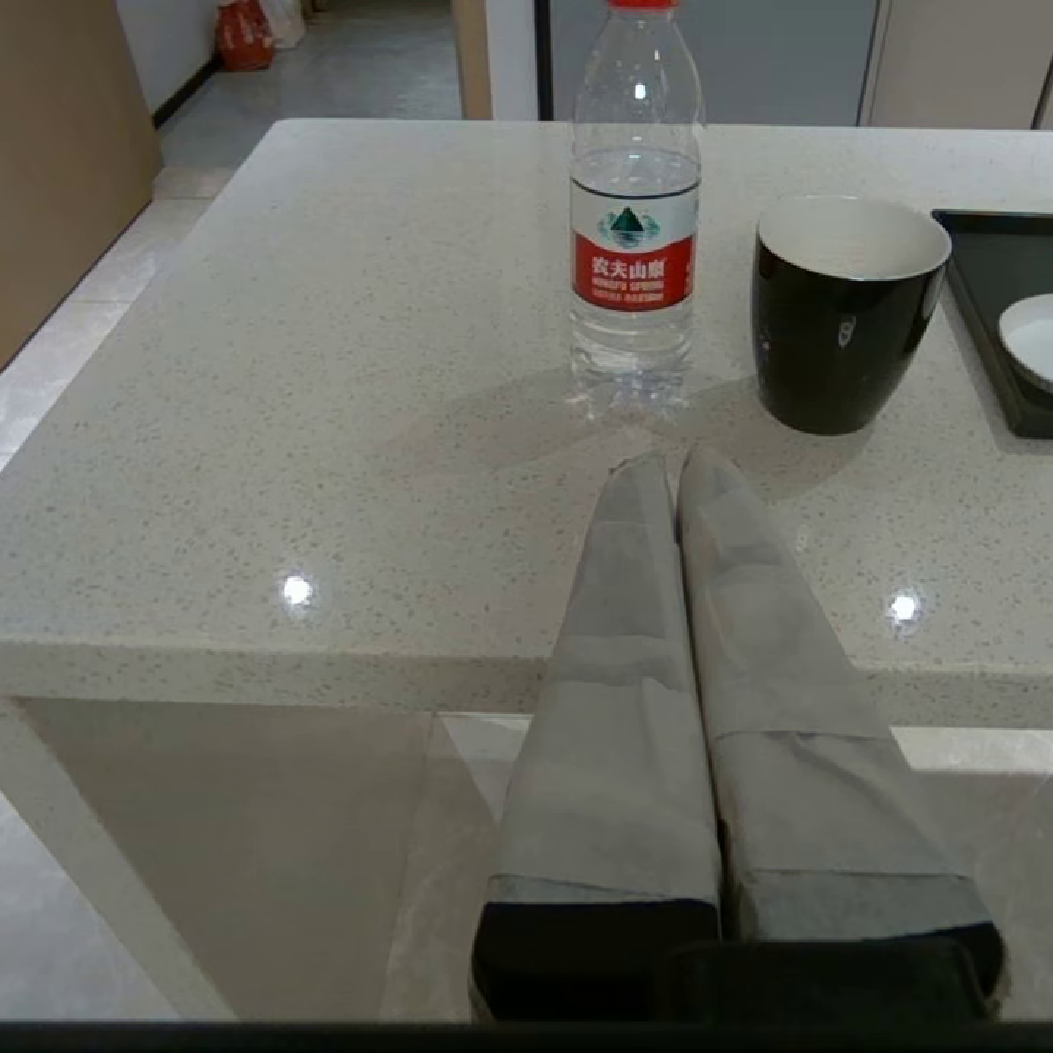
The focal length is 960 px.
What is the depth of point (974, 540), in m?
0.434
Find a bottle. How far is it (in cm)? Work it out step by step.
Pixel: (638, 97)
Opposite edges: (571, 194), (696, 200)
Size in the image = √((696 - 571)² + (200 - 194)²) = 125 px
True size ≈ 5.8 cm
Depth = focal length · true size / size in the image = 960 · 5.8 / 125 = 44.5 cm
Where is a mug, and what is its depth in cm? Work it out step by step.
Pixel: (847, 250)
Opposite edges: (836, 434), (857, 198)
Size in the image = √((857 - 836)² + (434 - 198)²) = 237 px
True size ≈ 12.0 cm
Depth = focal length · true size / size in the image = 960 · 12.0 / 237 = 48.6 cm
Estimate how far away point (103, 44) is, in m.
2.369
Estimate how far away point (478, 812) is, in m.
1.255
